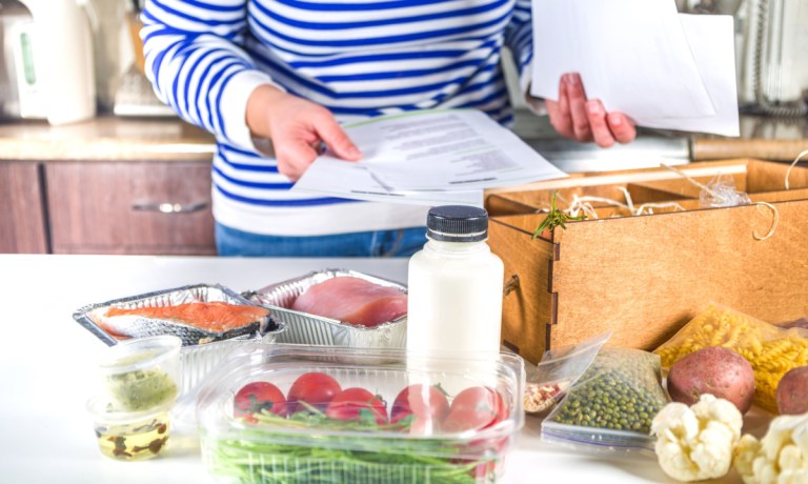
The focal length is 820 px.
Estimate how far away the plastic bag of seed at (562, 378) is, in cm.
76.3
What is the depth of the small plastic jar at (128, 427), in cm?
69.0
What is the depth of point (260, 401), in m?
0.66
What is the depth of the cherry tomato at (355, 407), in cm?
63.8
